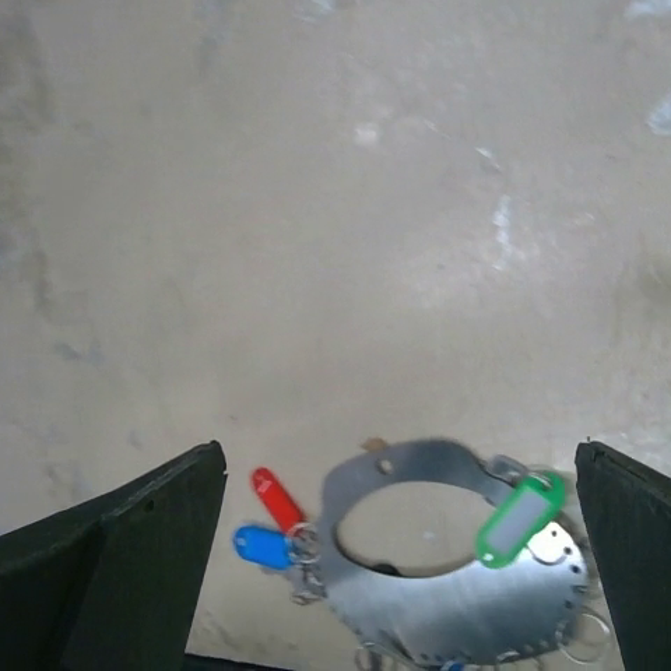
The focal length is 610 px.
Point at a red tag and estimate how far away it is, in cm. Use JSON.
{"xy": [284, 509], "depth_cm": 36.6}
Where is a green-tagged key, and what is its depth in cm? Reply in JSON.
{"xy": [534, 502], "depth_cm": 25.9}
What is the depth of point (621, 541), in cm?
11.1
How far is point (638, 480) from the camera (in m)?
0.109
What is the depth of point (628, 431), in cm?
24.1
